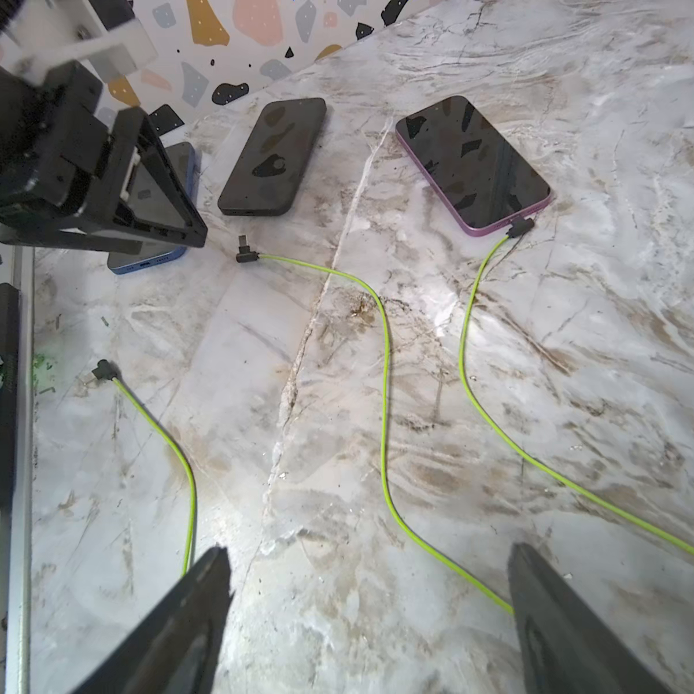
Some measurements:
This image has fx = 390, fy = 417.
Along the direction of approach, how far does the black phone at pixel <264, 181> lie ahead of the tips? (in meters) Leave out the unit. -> 0.31
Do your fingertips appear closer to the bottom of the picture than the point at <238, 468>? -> yes
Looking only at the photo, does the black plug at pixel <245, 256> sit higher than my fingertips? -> yes
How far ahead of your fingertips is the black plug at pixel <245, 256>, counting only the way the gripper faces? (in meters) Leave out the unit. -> 0.25
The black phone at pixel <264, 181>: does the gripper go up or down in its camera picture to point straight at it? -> up
